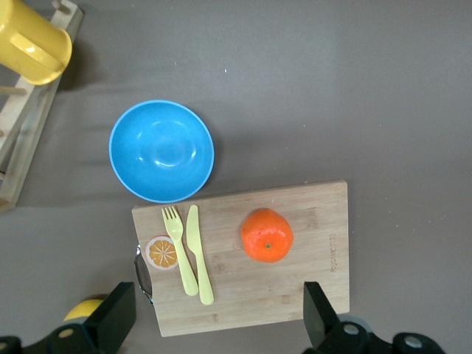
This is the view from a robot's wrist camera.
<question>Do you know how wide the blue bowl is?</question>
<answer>Approximately 134 millimeters</answer>
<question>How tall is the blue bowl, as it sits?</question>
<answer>Approximately 52 millimeters</answer>
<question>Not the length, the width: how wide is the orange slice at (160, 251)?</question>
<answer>Approximately 47 millimeters</answer>
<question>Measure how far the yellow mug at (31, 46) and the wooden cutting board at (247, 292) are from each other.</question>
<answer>Approximately 432 millimeters</answer>
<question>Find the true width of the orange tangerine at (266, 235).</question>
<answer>Approximately 74 millimeters</answer>
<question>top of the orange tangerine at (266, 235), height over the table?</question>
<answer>Approximately 71 millimeters</answer>
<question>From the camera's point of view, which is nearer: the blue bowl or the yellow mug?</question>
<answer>The yellow mug</answer>
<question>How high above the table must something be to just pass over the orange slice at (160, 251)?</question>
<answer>Approximately 19 millimeters</answer>
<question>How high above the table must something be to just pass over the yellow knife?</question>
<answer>Approximately 19 millimeters</answer>
